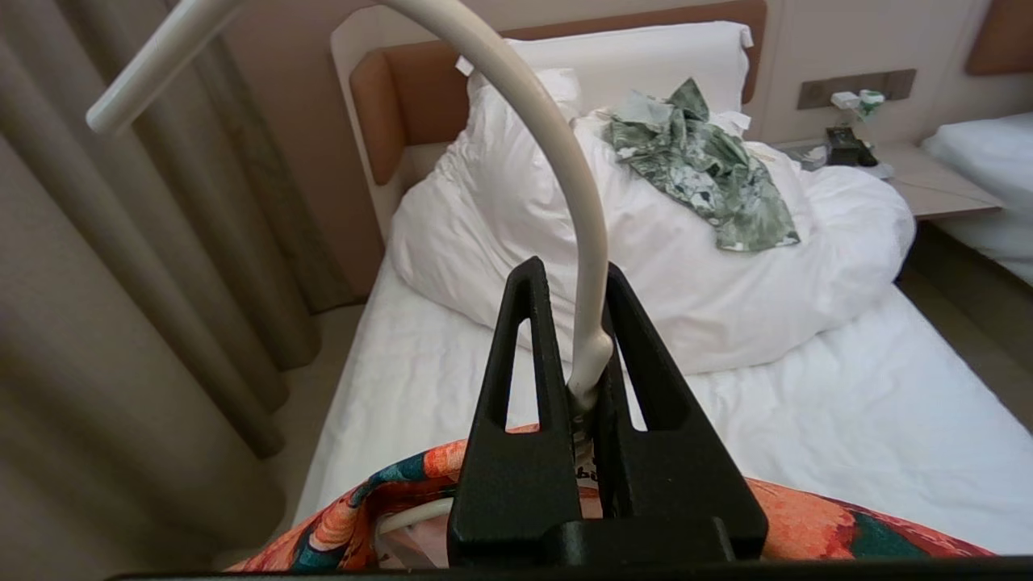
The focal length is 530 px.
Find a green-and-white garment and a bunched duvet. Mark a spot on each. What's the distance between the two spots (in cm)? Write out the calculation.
Green-and-white garment: at (702, 161), depth ≈ 95.2 cm
Bunched duvet: at (726, 266), depth ≈ 95.0 cm
Gap across the image ≈ 19.5 cm
Depth gap = 95.2 - 95.0 = 0.2 cm
Total distance = √(gap across the image² + depth gap²) = √(19.5² + 0.2²) = 19.5 cm
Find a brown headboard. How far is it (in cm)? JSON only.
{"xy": [379, 105], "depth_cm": 145.4}
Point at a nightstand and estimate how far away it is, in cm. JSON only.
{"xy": [928, 177], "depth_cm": 163.4}
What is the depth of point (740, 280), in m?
0.957
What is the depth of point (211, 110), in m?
1.636
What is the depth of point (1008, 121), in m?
1.741
